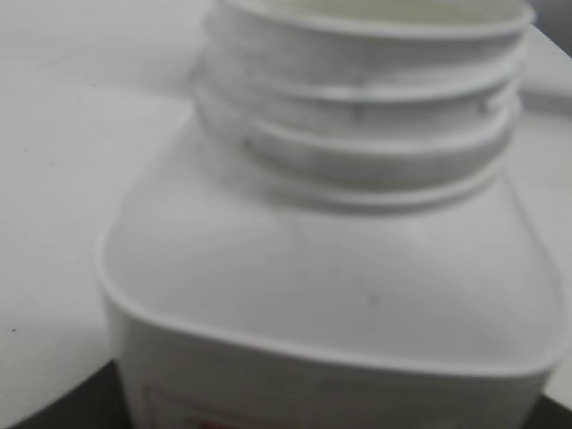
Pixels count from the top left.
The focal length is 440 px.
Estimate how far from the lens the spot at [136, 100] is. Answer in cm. Approximately 28.7 cm.
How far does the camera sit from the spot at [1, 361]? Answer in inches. Approximately 6.2 in.
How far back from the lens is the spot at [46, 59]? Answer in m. Approximately 0.300 m.
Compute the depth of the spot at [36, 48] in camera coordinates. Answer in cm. Approximately 30.7 cm.
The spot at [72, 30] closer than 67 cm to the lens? Yes.
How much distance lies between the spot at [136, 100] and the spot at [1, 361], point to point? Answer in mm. Approximately 178 mm.
